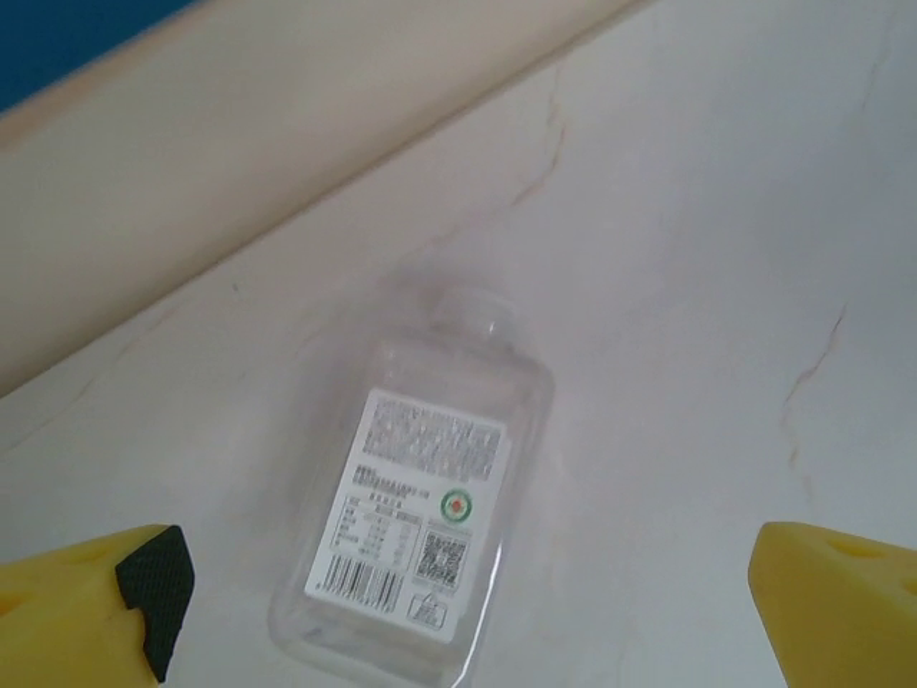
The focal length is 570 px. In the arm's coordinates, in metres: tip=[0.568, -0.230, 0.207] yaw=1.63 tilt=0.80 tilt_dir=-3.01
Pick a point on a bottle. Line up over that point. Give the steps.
Bottle: at (417, 532)
Going straight down, the gripper lands at: (497, 548)
Gap right in the image ≈ -0.031 m
Gap up in the image ≈ 0.007 m
Image right, in the arm's axes = (cos(yaw), sin(yaw)) = (cos(1.63), sin(1.63)) = (-0.059, 0.998)
Image up, in the arm's axes = (-sin(yaw), cos(yaw)) = (-0.998, -0.059)
Move = gap right * image right + gap up * image up = -0.031 * (-0.059, 0.998) + 0.007 * (-0.998, -0.059) = (-0.005, -0.031) m
Target = tip + move = (0.568, -0.230) + (-0.005, -0.031) = (0.563, -0.261) m
Distance to move = sqrt((-0.005)^2 + (-0.031)^2) = 0.031 m
Lined up before the move (within 0.02 m)? 0.031 >= 0.02, so no
